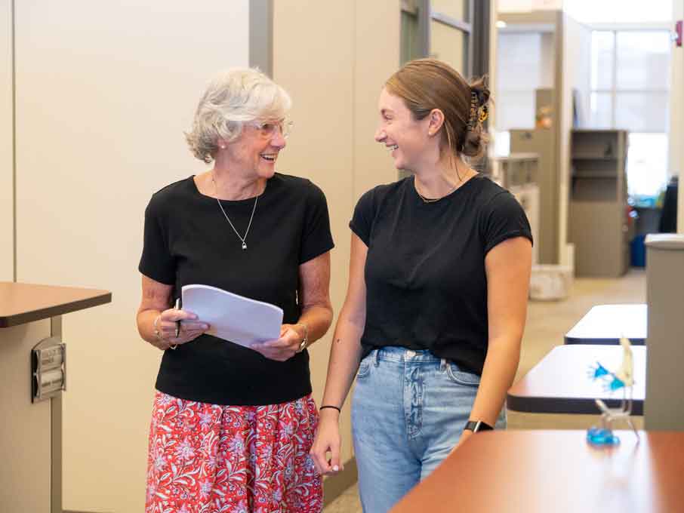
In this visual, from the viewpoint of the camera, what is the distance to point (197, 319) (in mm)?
2209

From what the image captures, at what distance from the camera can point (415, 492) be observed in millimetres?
1484

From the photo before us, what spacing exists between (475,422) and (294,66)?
205 cm

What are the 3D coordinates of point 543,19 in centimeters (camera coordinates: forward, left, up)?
(1341, -251, 294)

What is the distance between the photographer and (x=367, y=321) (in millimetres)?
2225

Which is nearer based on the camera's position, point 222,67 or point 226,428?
point 226,428

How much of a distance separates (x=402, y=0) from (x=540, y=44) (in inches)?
376

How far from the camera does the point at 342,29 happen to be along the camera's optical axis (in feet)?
13.8

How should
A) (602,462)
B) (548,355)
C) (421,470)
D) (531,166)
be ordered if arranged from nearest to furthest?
(602,462) < (421,470) < (548,355) < (531,166)

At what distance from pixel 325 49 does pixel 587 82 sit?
44.8ft

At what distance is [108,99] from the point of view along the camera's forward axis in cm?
373

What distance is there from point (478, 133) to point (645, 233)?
44.4ft

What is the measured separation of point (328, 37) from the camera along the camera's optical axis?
160 inches

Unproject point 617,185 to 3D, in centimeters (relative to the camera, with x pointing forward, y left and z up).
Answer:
(1368, -349, 89)

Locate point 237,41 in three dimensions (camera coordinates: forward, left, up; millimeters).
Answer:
(3562, 345, 712)

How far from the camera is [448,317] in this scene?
6.98ft

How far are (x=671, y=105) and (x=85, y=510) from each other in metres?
11.7

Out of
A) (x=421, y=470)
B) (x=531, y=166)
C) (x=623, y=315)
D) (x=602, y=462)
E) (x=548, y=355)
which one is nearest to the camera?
(x=602, y=462)

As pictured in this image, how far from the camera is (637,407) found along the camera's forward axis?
204cm

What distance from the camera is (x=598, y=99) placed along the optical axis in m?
17.1

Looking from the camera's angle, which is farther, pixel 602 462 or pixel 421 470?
pixel 421 470

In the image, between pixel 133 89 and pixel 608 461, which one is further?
pixel 133 89

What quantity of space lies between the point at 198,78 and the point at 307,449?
63.8 inches
